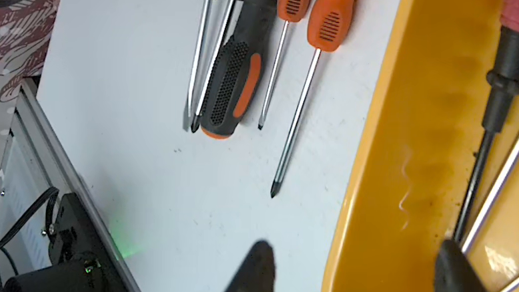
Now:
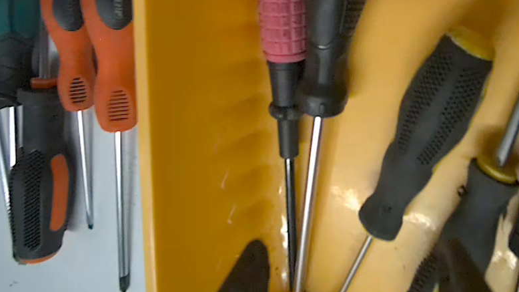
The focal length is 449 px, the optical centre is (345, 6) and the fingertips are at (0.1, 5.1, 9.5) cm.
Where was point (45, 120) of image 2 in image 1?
[257, 20]
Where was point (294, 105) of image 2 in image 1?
out of view
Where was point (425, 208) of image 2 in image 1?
out of view
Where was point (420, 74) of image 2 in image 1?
out of view
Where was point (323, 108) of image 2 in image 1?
out of view
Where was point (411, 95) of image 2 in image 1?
out of view
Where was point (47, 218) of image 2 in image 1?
[233, 103]
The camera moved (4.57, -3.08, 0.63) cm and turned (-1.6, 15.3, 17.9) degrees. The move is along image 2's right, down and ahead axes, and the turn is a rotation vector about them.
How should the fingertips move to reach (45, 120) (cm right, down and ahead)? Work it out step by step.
Same point in image 1: (257, 20)
Lens distortion: small
Without the rotation = (257, 20) rotated by (1.6, -15.3, -17.9) degrees = (132, 57)
Parallax in x = 132 - 45 = 87 px
Pixels from centre = 132 - 345 = -213 px
Depth = (focal length × move right - pixels from centre × move ahead) / parallax = (449 × 4.57 - (-213) × 0.63) / 87 = (2051.93 - (-134.19)) / 87 = 2186.12 / 87 = 25.1 cm
Right of the camera ≈ -16.9 cm
Down from the camera ≈ 5.9 cm
From the fingertips = (right, down, depth) - fingertips = (-16.9, 5.9, 25.1) - (0.1, 5.1, 9.5) = (-17.0, 0.8, 15.6) cm
Would closing now pinch that exact spot? no
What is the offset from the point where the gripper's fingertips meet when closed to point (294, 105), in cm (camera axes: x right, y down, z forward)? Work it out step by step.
Same point in image 1: out of view, so can't triangulate
Depth by eye ≈ 18.7 cm
Right of the camera ≈ -2.1 cm
Down from the camera ≈ 3.8 cm
From the fingertips = (right, down, depth) - fingertips = (-2.1, 3.8, 18.7) - (0.1, 5.1, 9.5) = (-2.2, -1.3, 9.2) cm
Would closing now pinch that exact spot? no
